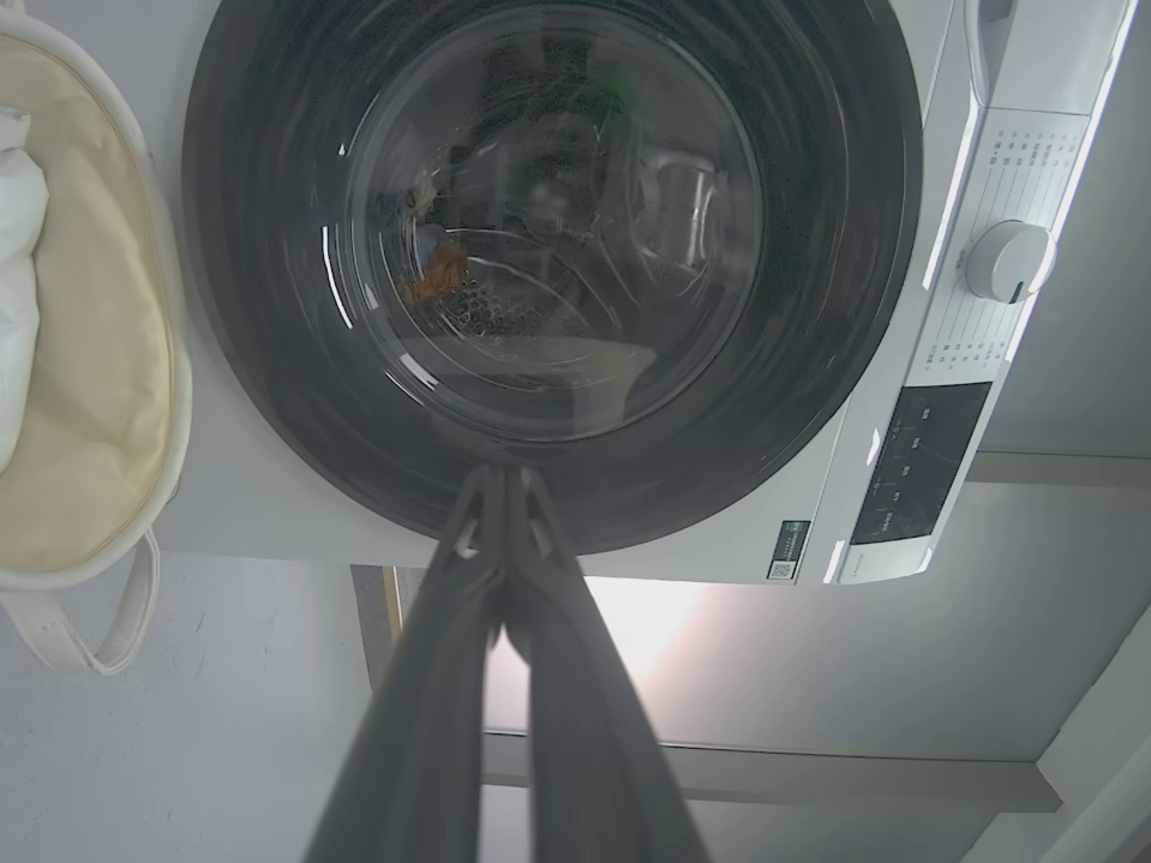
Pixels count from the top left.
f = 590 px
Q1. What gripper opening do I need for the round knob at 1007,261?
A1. 4.2 cm

